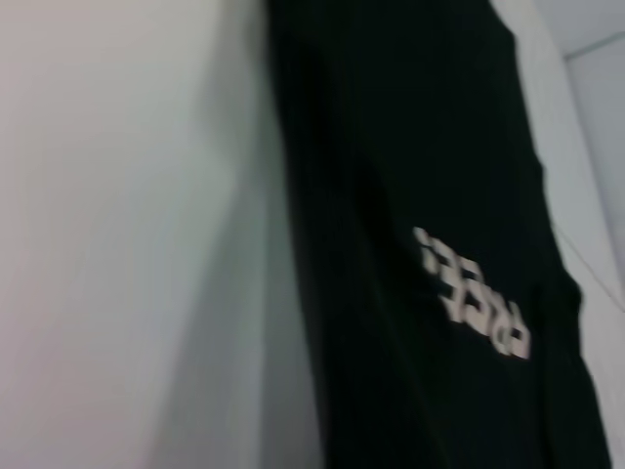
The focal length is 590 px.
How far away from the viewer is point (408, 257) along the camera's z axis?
32.2cm

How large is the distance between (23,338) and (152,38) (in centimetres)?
12.3

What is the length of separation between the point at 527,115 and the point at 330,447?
0.598 m

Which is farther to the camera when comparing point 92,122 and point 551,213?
point 551,213

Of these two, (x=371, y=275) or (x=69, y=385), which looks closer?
(x=69, y=385)

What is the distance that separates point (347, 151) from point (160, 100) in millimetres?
107

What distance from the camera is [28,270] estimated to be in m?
0.155

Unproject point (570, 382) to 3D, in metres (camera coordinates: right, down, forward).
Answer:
(0.229, 0.125, 0.520)

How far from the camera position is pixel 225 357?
0.670ft

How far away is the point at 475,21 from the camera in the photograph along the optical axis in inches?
24.79

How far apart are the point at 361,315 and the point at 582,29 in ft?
3.635

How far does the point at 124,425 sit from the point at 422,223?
0.251m

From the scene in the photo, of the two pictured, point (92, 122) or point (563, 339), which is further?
point (563, 339)

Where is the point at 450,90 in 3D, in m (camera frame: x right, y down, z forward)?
(0.121, -0.123, 0.499)

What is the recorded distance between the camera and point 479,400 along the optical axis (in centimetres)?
36.4

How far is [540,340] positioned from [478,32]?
12.99 inches

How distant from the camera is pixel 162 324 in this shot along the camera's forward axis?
7.33 inches

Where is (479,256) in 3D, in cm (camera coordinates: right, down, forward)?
(12.8, 1.4, 44.2)

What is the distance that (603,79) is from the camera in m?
1.146

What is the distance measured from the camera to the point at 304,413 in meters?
0.229

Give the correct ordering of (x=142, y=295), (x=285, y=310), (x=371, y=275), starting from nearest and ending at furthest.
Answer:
(x=142, y=295), (x=285, y=310), (x=371, y=275)

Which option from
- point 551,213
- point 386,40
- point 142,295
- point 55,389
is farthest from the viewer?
point 551,213

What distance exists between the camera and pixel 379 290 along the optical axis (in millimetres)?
294
